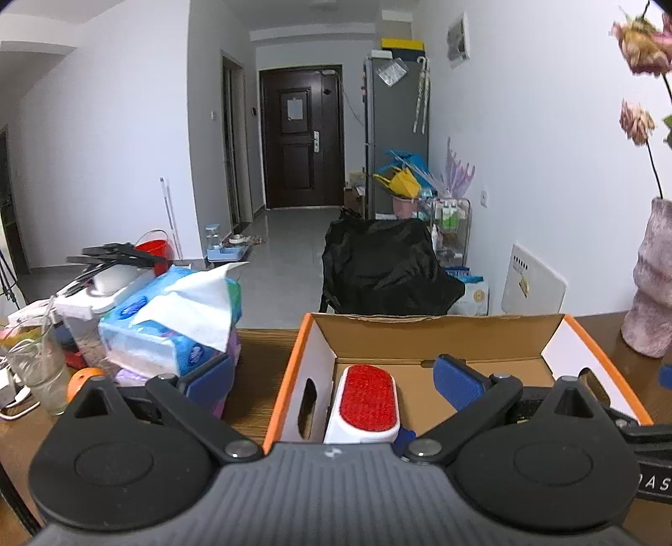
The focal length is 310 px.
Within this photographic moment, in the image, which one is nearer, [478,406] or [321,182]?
[478,406]

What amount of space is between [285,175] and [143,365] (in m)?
4.560

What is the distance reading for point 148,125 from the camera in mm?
2072

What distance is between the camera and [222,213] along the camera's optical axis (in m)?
3.083

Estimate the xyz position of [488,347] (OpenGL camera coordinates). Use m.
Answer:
(0.196, -0.086, -0.359)

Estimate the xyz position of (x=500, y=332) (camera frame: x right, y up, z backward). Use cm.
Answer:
(20.5, -6.4, -34.8)

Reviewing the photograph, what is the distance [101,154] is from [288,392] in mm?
3082

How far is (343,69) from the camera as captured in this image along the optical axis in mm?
3779

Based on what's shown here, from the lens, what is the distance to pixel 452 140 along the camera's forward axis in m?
2.014

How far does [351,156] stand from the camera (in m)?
4.369

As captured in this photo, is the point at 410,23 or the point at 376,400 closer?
the point at 376,400

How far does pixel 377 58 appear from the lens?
2.296 m

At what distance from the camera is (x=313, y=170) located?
14.581 feet

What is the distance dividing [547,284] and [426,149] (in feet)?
6.730

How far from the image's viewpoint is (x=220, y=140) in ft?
9.466

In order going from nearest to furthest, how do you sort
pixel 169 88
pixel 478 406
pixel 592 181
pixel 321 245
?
pixel 478 406 < pixel 592 181 < pixel 169 88 < pixel 321 245

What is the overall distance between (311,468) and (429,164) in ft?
9.725

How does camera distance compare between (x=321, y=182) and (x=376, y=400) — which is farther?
(x=321, y=182)

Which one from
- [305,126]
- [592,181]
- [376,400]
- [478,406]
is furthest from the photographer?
[305,126]

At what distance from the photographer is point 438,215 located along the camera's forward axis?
5.873 feet

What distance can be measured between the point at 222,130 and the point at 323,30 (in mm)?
2146

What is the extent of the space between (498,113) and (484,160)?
31.1 centimetres

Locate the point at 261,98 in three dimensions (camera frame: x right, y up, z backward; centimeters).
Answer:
(-106.4, 265.9, -397.1)
